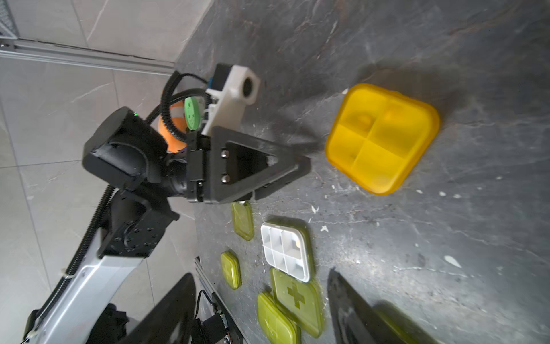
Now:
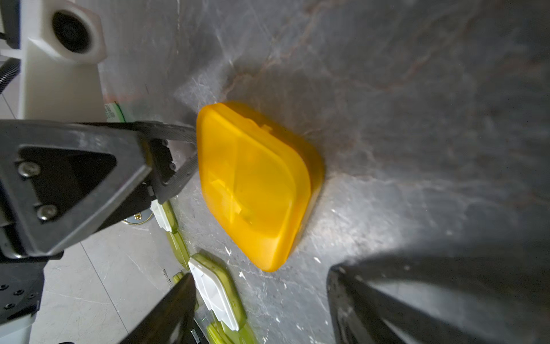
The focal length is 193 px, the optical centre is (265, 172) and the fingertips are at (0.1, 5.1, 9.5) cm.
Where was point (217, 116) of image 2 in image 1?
[367, 90]
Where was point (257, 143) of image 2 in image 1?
[403, 103]
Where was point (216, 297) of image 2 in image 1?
[293, 249]
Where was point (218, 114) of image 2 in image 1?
[369, 88]
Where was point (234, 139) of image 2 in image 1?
[376, 105]
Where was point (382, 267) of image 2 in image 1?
[478, 182]
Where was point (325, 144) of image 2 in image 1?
[445, 107]
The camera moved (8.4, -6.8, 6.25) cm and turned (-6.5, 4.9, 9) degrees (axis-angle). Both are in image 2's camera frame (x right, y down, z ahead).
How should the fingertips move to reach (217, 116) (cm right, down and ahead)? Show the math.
Same point in image 1: (367, 90)
Lens distortion: small
Corrected for the turn = (367, 90) rotated by (6.5, -4.9, -9) degrees = (336, 52)
Disparity in x = 336 - 217 = 119 px
Pixels from centre = 336 - 265 = 71 px
Depth = (focal length × move right - pixels from centre × move ahead) / disparity = (193 × 8.4 - 71 × 6.25) / 119 = (1621.2 - 443.75) / 119 = 1177.45 / 119 = 9.9 cm
Right of the camera ≈ -2.5 cm
Down from the camera ≈ -2.7 cm
Offset = (right, down, depth) - fingertips = (-2.5, -2.7, 9.9) - (0.1, 5.1, 9.5) = (-2.6, -7.8, 0.4) cm
Would closing now pinch that exact spot? no
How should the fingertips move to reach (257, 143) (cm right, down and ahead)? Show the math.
Same point in image 1: (403, 103)
Lens distortion: small
Corrected for the turn = (403, 103) rotated by (6.5, -4.9, -9) degrees = (372, 62)
Disparity in x = 372 - 257 = 115 px
Pixels from centre = 372 - 265 = 107 px
Depth = (focal length × move right - pixels from centre × move ahead) / disparity = (193 × 8.4 - 107 × 6.25) / 115 = (1621.2 - 668.75) / 115 = 952.45 / 115 = 8.3 cm
Right of the camera = (x - centre x) × depth / focal length = (257 - 265) × 8.3 / 193 = -0.3 cm
Down from the camera = (y - centre y) × depth / focal length = (143 - 172) × 8.3 / 193 = -1.2 cm
Offset = (right, down, depth) - fingertips = (-0.3, -1.2, 8.3) - (0.1, 5.1, 9.5) = (-0.4, -6.3, -1.2) cm
Would closing now pinch that exact spot? no
